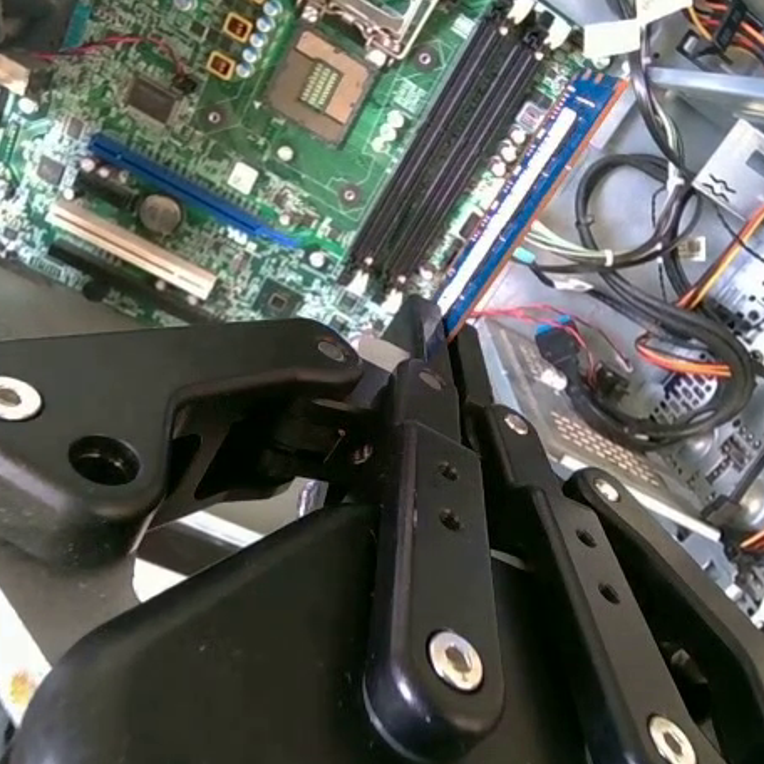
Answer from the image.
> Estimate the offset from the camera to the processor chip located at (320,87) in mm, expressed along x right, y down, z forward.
(-39, -135, 318)
